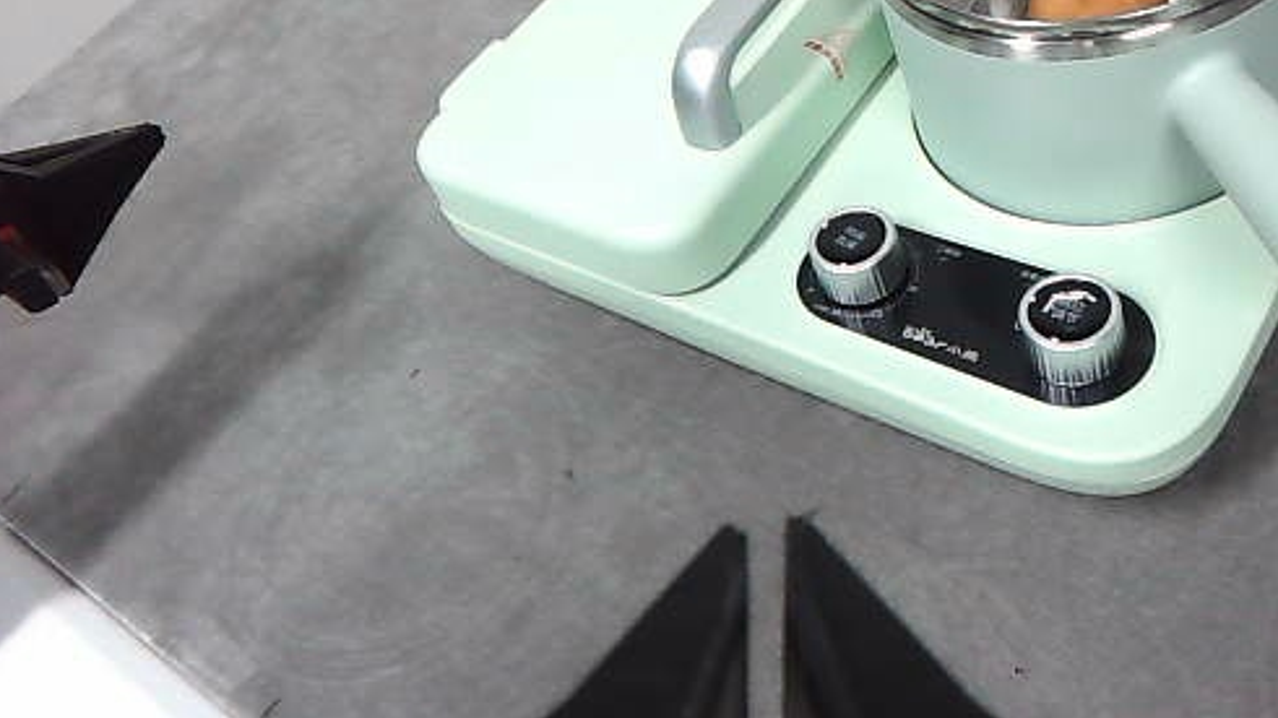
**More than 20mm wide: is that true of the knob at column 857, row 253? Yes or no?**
Yes.

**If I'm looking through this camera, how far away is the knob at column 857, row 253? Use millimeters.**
420mm.

